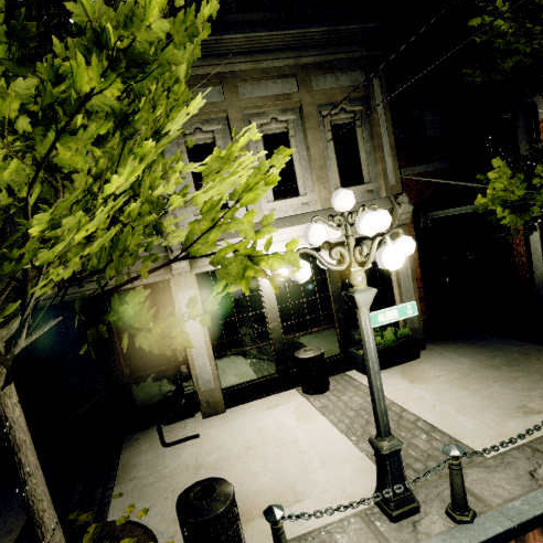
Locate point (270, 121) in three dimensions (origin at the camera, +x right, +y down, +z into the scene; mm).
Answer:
(-46, -3106, 7537)

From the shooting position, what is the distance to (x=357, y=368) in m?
8.02

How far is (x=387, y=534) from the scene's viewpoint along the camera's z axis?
3779mm

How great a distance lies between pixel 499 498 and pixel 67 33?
6.03 meters

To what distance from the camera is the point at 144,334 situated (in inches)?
98.3

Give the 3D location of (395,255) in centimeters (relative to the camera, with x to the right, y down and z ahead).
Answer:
(106, -13, 316)

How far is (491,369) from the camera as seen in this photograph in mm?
7154

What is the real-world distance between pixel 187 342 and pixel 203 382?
5258mm

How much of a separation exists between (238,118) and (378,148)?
126 inches

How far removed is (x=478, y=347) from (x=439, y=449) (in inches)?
162

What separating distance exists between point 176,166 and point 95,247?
0.91 metres

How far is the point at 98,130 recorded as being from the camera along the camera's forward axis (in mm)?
2127

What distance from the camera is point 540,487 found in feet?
13.5

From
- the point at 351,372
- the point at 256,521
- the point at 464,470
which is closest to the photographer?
the point at 256,521

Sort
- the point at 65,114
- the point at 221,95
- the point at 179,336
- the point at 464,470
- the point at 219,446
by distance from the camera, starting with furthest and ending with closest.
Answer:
the point at 221,95 → the point at 219,446 → the point at 464,470 → the point at 179,336 → the point at 65,114

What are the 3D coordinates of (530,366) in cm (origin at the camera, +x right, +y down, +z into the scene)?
(485, 182, 698)

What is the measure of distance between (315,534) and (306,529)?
0.13 metres

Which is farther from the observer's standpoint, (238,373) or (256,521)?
(238,373)

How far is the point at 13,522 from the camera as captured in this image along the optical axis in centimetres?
487

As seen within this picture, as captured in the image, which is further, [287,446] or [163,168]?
[287,446]

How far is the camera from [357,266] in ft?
12.4

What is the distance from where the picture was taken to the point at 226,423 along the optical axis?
680 cm
